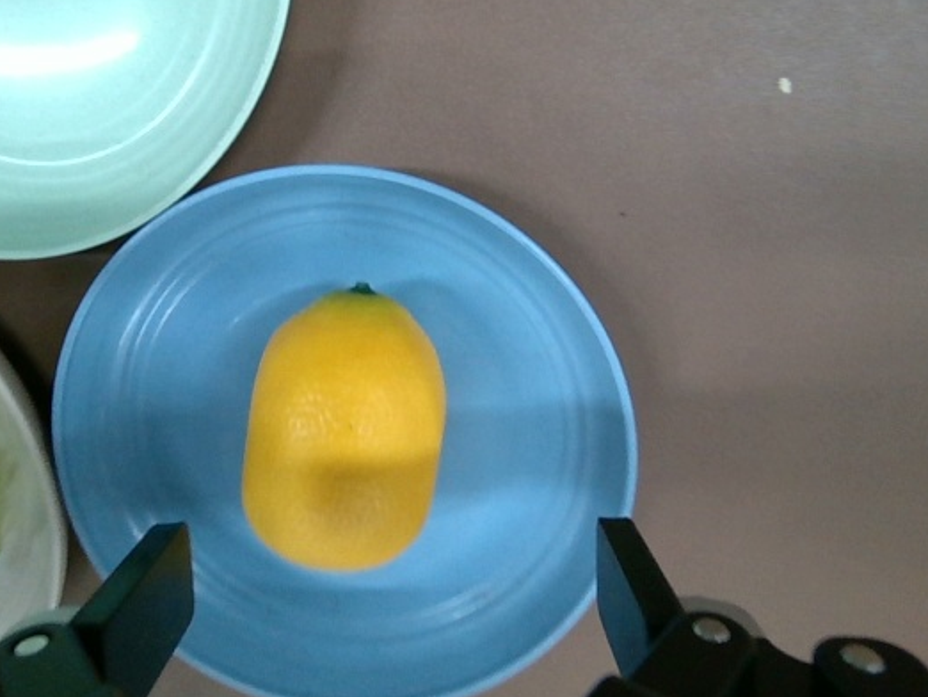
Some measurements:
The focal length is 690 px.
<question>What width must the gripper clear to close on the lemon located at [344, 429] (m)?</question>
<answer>0.056</answer>
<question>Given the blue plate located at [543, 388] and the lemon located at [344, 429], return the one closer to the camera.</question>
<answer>lemon</answer>
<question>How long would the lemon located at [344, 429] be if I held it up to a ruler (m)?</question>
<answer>0.082</answer>
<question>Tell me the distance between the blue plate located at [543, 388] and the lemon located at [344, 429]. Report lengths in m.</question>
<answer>0.078</answer>
